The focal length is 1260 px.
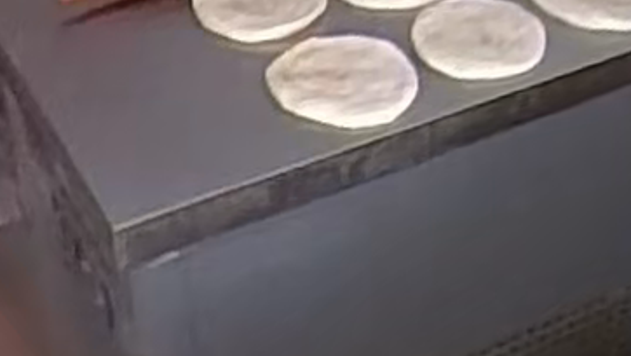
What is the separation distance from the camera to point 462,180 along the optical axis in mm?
1228

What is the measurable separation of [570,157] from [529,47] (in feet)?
0.412

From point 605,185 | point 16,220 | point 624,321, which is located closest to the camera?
point 605,185

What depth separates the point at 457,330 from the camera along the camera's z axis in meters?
1.410

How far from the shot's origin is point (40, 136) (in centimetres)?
128.2

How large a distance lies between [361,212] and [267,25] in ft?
0.691

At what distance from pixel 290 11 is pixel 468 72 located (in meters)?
0.192

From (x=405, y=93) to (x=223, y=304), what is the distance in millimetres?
417

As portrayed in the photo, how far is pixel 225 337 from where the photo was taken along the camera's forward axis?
1.468 metres

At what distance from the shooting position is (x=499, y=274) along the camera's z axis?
135.2cm

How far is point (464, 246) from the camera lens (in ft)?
4.319

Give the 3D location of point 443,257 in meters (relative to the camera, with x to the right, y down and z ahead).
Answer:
(0.134, 0.083, 1.327)

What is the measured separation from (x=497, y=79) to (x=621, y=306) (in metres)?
0.459

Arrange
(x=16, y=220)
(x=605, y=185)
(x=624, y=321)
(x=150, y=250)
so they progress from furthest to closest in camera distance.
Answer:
(x=16, y=220), (x=624, y=321), (x=605, y=185), (x=150, y=250)

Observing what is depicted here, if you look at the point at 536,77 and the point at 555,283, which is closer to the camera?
the point at 536,77

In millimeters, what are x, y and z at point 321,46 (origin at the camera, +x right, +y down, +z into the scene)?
(6, -123, 1178)

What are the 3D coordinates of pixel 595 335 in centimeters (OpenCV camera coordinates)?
(34.1, 19.2, 154.2)

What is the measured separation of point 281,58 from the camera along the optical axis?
1173 mm

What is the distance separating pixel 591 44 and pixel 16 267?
3.747ft

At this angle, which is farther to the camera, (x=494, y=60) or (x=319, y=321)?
(x=319, y=321)

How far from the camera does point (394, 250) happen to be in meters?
1.319

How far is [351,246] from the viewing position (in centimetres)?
132.4

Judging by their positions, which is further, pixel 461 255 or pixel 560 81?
pixel 461 255
